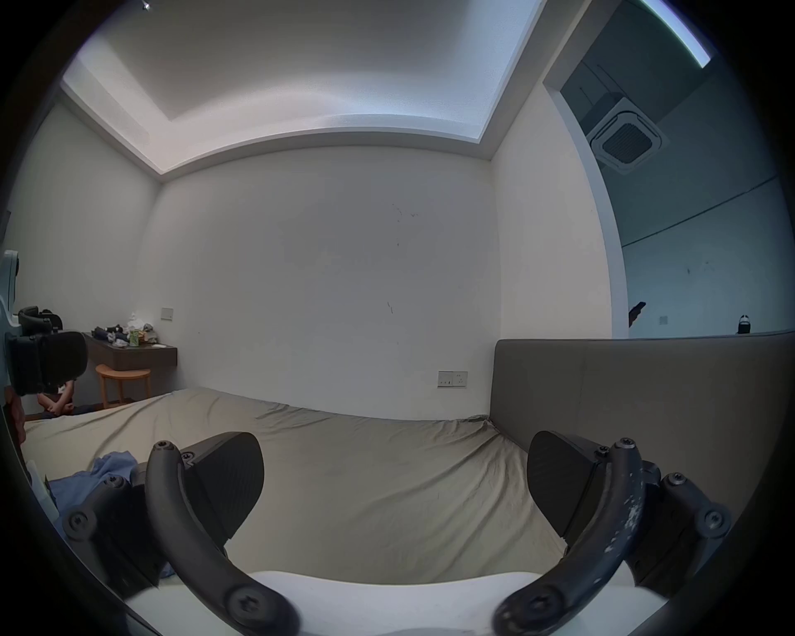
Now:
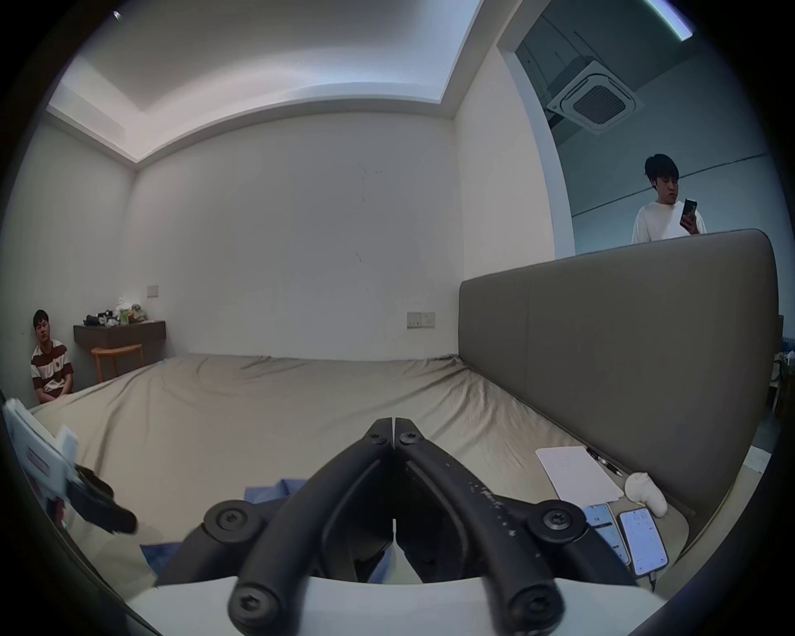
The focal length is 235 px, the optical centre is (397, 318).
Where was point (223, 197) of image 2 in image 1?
[247, 227]
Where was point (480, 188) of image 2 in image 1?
[523, 240]
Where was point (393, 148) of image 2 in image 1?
[430, 189]
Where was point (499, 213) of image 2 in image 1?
[547, 272]
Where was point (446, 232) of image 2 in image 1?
[483, 285]
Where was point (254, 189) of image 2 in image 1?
[280, 223]
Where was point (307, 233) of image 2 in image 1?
[336, 277]
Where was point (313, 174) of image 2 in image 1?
[344, 213]
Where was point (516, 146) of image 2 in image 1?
[569, 200]
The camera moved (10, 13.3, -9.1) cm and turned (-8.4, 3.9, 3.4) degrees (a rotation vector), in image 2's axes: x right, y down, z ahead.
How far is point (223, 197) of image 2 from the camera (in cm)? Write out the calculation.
In image 1: (247, 227)
Lens distortion: too large to triangulate
Depth by eye ≈ 128.4 cm
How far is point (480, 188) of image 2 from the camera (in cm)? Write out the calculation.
In image 1: (523, 240)
Lens distortion: too large to triangulate
Depth by eye ≈ 117.8 cm
